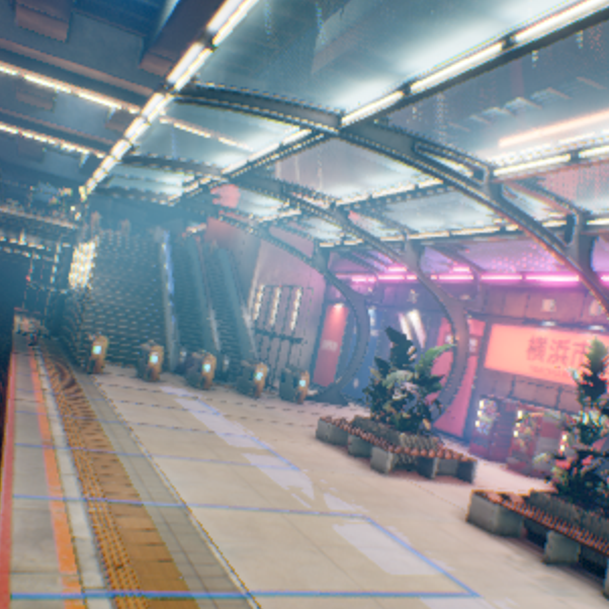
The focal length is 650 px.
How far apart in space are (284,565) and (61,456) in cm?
516

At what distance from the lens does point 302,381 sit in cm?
2573

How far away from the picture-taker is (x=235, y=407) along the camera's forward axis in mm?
21293

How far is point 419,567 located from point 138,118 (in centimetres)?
1011

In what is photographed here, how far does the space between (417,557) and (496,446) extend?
12.0 meters

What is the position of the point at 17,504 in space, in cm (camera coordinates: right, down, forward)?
(-375, 264, 842)

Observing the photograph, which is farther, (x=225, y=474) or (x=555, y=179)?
(x=555, y=179)

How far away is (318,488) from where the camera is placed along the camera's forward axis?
12.3 metres

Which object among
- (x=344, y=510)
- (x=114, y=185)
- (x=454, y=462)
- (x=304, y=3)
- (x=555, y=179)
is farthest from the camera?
(x=114, y=185)

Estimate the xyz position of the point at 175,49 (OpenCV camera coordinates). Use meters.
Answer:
(-5.61, -11.02, 29.23)

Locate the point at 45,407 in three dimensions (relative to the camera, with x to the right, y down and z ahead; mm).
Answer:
(-6081, 2473, 15294)

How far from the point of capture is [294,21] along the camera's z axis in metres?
27.4

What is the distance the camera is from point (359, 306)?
28.8 meters

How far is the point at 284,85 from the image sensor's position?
3674 centimetres

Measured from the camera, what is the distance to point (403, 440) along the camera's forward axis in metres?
15.8

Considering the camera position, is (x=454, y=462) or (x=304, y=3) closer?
(x=454, y=462)

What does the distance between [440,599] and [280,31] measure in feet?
86.1

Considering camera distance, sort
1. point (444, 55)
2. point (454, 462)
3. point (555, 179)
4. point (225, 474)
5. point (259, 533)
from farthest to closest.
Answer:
1. point (555, 179)
2. point (444, 55)
3. point (454, 462)
4. point (225, 474)
5. point (259, 533)

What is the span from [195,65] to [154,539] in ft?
21.9

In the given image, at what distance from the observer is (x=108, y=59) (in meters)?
31.9

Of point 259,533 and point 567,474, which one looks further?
point 567,474

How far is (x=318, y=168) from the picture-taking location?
36.0 metres

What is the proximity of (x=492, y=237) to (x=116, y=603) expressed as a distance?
14.4 m
